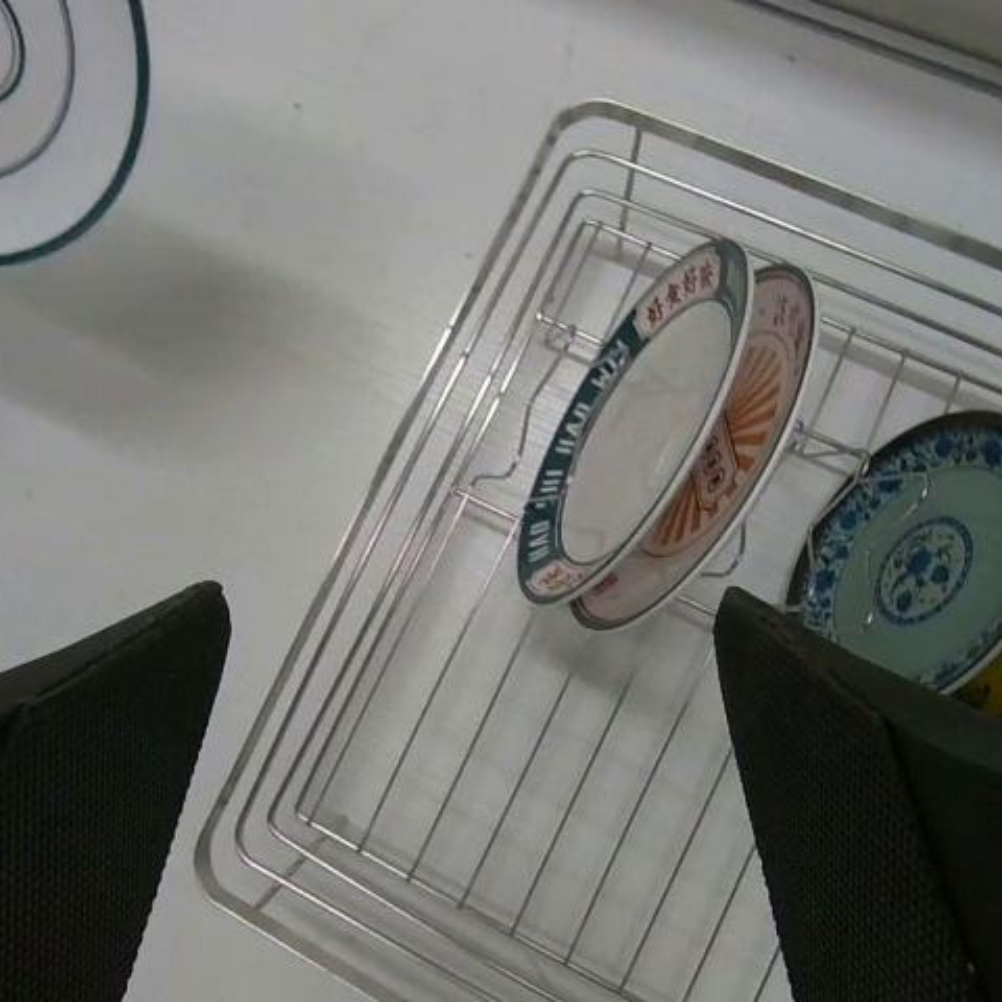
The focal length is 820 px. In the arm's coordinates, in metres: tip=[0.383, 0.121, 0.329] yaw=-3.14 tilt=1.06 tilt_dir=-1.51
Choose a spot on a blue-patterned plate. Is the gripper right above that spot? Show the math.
Blue-patterned plate: at (936, 547)
Spot straight below the gripper: (553, 638)
Gap right in the image: about 0.178 m
Gap up in the image: about 0.041 m
Image right, in the arm's axes = (cos(yaw), sin(yaw)) = (cos(-3.14), sin(-3.14)) = (-1.000, -0.002)
Image up, in the arm's axes = (-sin(yaw), cos(yaw)) = (0.002, -1.000)
Move = gap right * image right + gap up * image up = 0.178 * (-1.000, -0.002) + 0.041 * (0.002, -1.000) = (-0.178, -0.041) m
Target = tip + move = (0.383, 0.121) + (-0.178, -0.041) = (0.205, 0.080) m
Distance to move = sqrt((-0.178)^2 + (-0.041)^2) = 0.183 m
Lined up (within 0.02 m)? 0.183 >= 0.02, so no
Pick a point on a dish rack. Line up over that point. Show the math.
Dish rack: at (483, 802)
Spot straight below the gripper: (553, 638)
Gap right in the image: about -0.038 m
Gap up in the image: about -0.089 m
Image right, in the arm's axes = (cos(yaw), sin(yaw)) = (cos(-3.14), sin(-3.14)) = (-1.000, -0.002)
Image up, in the arm's axes = (-sin(yaw), cos(yaw)) = (0.002, -1.000)
Move = gap right * image right + gap up * image up = -0.038 * (-1.000, -0.002) + (-0.089) * (0.002, -1.000) = (0.038, 0.089) m
Target = tip + move = (0.383, 0.121) + (0.038, 0.089) = (0.421, 0.210) m
Distance to move = sqrt(0.038^2 + 0.089^2) = 0.097 m
Lined up before the move (within 0.02 m)? 0.097 >= 0.02, so no
